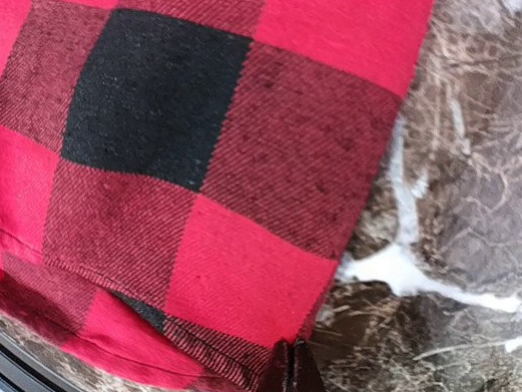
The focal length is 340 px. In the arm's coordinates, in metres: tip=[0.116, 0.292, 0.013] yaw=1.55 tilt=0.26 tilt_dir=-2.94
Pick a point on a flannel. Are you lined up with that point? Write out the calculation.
Flannel: pixel (190, 97)
Spot straight below the gripper: (291, 347)
Gap right in the picture ~ -0.022 m
Gap up in the picture ~ 0.074 m
Picture right, in the arm's axes = (cos(yaw), sin(yaw)) = (cos(1.55), sin(1.55)) = (0.021, 1.000)
Picture up, in the arm's axes = (-sin(yaw), cos(yaw)) = (-1.000, 0.021)
Move = gap right * picture right + gap up * picture up = -0.022 * (0.021, 1.000) + 0.074 * (-1.000, 0.021) = (-0.074, -0.020) m
Target = tip + move = (0.116, 0.292) + (-0.074, -0.020) = (0.042, 0.272) m
Length of the move = sqrt((-0.074)**2 + (-0.020)**2) = 0.077 m
Lined up (within 0.02 m)? 0.077 >= 0.02, so no
